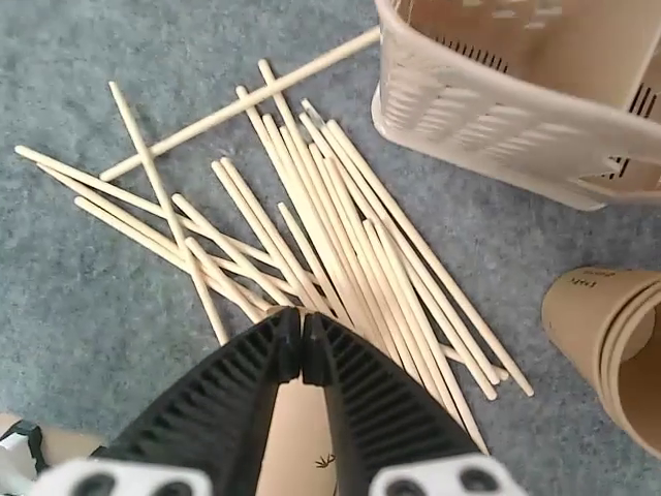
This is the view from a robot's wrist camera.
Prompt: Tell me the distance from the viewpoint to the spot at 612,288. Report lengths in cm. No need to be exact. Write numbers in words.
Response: Twenty centimetres

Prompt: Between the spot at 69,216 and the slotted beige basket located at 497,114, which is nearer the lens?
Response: The slotted beige basket located at 497,114

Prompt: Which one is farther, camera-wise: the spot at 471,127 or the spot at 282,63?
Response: The spot at 282,63

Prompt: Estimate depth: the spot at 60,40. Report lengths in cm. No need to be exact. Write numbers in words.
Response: Twenty-seven centimetres

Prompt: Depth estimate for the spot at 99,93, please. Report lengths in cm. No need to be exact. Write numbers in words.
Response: Twenty-seven centimetres

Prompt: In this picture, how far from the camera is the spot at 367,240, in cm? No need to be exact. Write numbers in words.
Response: Twenty-six centimetres

